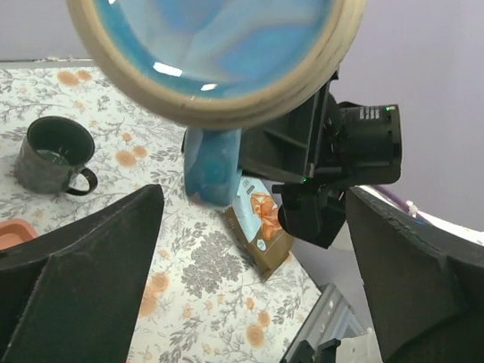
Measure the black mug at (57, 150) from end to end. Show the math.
Real span ≈ 11.4 cm
Edges: (55, 192), (59, 117)
Span in the image = √((59 - 55)² + (192 - 117)²) = 75 px
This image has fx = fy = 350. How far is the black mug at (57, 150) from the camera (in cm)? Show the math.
Depth = focal length × real span / span in the image = 350 × 11.4 / 75 = 53.2 cm
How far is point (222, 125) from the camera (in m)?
0.106
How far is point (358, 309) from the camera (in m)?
0.840
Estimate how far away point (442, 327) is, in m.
0.073
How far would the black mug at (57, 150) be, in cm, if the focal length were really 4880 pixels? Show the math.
Depth = focal length × real span / span in the image = 4880 × 11.4 / 75 = 741.8 cm
